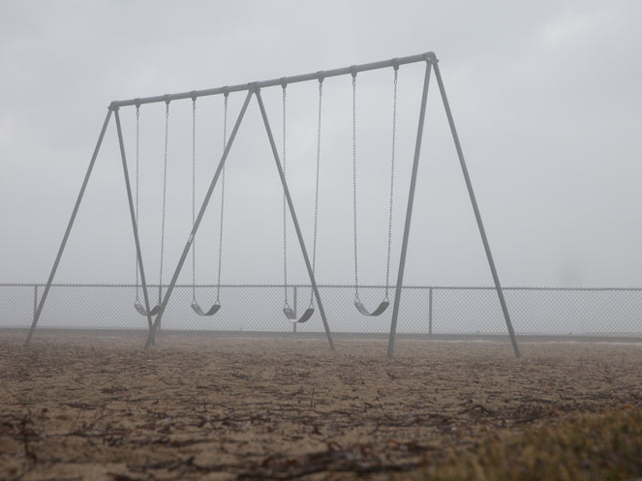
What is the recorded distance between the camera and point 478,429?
11.8 ft

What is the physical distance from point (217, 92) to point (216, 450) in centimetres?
714

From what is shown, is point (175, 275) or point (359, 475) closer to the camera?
point (359, 475)

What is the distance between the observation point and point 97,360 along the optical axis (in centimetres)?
750

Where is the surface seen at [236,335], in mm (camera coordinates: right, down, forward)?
(-1754, 1978, 13546)

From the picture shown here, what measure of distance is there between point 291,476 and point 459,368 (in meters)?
4.66

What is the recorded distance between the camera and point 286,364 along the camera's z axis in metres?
7.11

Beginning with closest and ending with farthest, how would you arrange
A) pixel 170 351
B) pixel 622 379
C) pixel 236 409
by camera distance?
1. pixel 236 409
2. pixel 622 379
3. pixel 170 351

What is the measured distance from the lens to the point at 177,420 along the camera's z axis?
152 inches

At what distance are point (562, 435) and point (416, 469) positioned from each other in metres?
0.86

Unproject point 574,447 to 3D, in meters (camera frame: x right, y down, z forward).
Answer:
(1.11, 0.91, 2.81)

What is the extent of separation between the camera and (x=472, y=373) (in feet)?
21.4

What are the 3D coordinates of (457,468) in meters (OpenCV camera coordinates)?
(0.52, 0.88, 2.48)

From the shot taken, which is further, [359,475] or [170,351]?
[170,351]

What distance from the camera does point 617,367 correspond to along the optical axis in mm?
7397

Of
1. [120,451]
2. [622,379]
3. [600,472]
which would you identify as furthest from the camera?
[622,379]

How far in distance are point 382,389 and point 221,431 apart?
1934 mm

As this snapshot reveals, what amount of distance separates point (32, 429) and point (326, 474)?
6.27ft

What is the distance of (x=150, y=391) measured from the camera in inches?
199

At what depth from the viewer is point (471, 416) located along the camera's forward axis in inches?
159

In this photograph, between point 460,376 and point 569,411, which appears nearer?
point 569,411

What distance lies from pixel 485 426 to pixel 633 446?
1018 mm

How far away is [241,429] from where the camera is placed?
3.62 metres
